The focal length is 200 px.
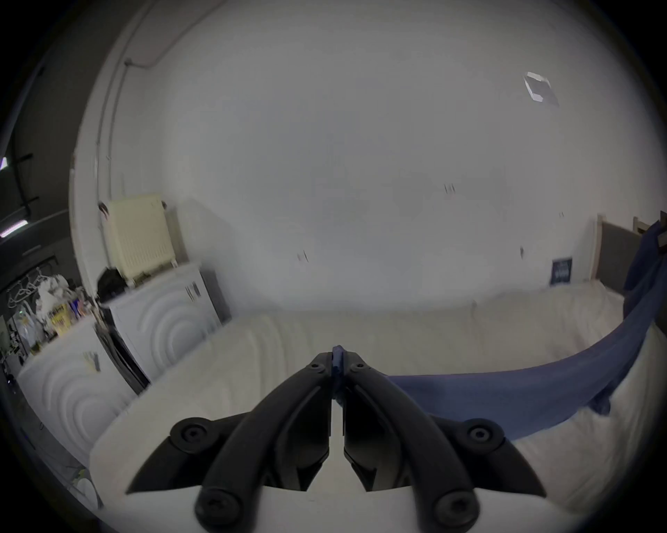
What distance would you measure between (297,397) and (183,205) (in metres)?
1.403

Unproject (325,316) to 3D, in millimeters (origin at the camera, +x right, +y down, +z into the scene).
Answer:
(-36, 207, 809)

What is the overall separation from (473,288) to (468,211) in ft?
1.048

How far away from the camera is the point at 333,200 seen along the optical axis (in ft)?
2.473

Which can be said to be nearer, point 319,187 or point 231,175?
point 319,187

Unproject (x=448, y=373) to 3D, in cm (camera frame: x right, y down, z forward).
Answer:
(28.8, 26.8, 39.9)

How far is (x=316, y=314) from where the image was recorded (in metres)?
0.843

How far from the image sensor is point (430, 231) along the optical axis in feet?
2.255

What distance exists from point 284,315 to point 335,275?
30.5 centimetres

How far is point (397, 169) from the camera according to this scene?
2.129 ft

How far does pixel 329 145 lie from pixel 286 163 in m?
0.199

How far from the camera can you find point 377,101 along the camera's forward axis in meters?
0.572

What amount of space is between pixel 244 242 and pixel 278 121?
60.4cm

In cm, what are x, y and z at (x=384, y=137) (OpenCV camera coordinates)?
(18.7, -48.3, 61.9)

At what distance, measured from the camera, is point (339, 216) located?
0.769 meters

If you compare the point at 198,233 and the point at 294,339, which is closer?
the point at 294,339

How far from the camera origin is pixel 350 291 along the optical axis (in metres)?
0.857

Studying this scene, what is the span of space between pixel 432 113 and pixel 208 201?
45.65 inches

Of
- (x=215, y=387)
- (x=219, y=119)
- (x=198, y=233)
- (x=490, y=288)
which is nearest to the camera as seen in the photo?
(x=215, y=387)

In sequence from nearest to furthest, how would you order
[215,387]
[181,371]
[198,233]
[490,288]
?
[215,387] → [181,371] → [490,288] → [198,233]

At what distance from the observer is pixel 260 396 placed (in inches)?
17.14

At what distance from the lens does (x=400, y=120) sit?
0.579m
